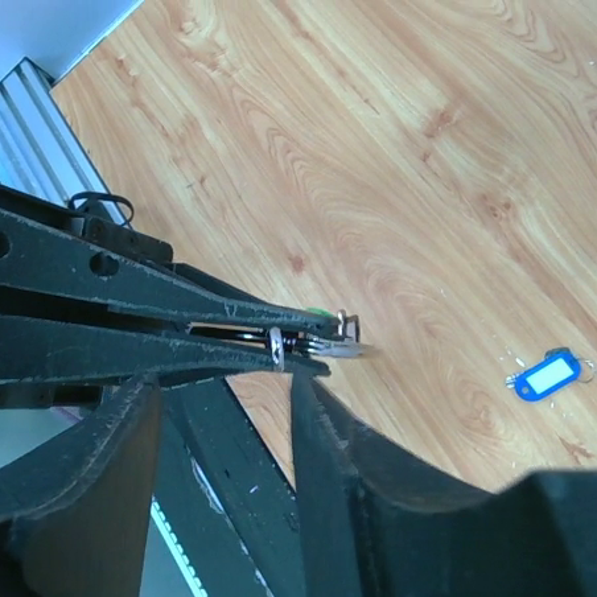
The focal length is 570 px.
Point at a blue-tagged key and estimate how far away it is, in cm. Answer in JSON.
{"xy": [554, 373], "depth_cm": 42.4}
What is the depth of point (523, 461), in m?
0.43
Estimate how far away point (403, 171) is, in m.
0.49
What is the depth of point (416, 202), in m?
0.48
